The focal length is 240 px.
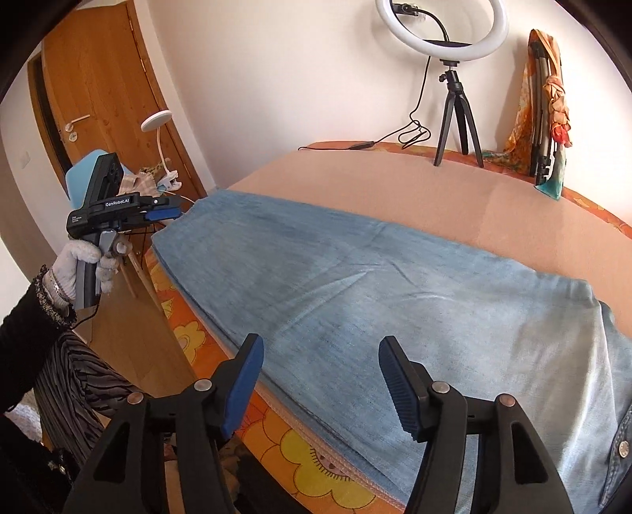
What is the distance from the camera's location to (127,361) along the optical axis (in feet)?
2.52

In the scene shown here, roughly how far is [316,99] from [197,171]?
4.680 feet

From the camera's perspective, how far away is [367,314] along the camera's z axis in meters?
0.22

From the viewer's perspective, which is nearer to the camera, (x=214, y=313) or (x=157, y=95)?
(x=214, y=313)

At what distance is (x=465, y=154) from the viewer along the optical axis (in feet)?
1.46

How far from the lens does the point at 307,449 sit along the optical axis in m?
0.15

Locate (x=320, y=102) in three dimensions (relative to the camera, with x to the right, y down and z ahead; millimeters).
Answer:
(3, -535, 632)

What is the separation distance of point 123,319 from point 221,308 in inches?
44.89

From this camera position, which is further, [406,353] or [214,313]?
[214,313]

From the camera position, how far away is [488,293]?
193 mm

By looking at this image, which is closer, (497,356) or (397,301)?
(497,356)

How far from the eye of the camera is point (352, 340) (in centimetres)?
20.3

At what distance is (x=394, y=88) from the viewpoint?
455 mm

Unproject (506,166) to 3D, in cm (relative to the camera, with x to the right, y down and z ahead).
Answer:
(40.3, -23.2, 37.5)

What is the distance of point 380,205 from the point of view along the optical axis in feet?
1.17

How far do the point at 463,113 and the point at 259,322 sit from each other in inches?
20.39

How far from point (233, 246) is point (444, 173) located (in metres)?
0.40

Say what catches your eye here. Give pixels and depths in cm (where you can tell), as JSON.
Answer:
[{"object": "peach cover", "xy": [395, 190], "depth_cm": 38.0}, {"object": "clip lamp", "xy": [157, 120], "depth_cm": 47.5}, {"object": "tripod", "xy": [454, 98], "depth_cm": 32.2}, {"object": "wooden door", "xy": [99, 98]}]
